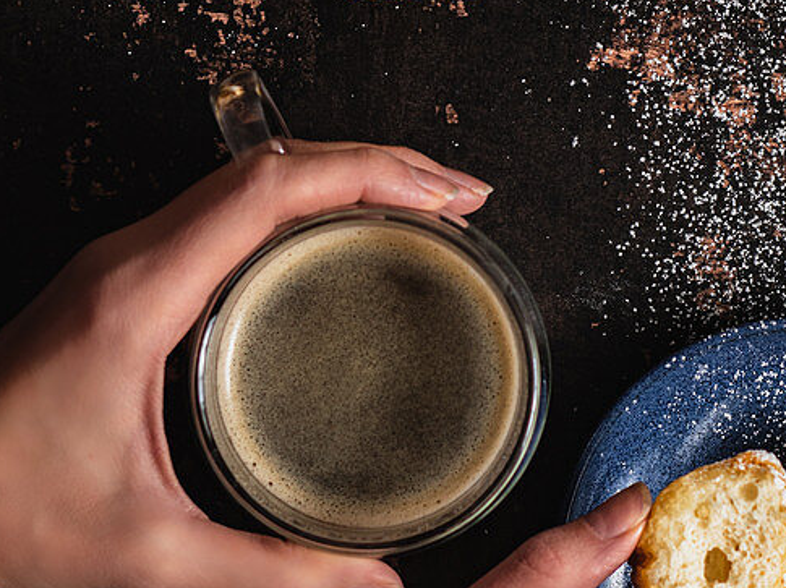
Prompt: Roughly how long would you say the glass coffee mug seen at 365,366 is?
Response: 122 mm, roughly.

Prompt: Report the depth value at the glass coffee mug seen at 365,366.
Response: About 340 mm from the camera.

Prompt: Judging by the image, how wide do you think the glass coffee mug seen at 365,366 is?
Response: It measures about 86 mm.

